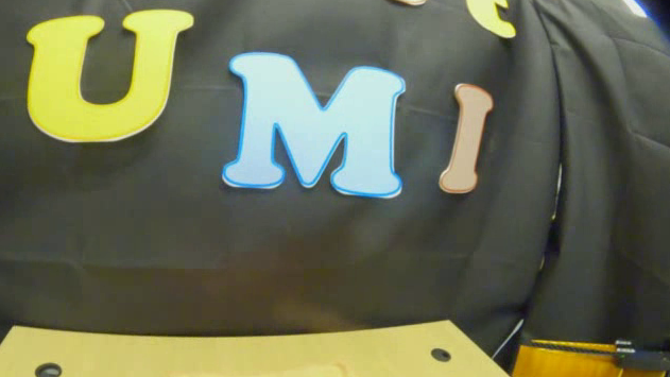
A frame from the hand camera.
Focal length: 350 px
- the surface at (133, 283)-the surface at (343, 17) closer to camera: surface at (133, 283)
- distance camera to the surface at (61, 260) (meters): 0.549
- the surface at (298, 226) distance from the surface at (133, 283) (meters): 0.406
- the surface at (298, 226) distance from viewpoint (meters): 0.757
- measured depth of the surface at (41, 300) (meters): 0.529
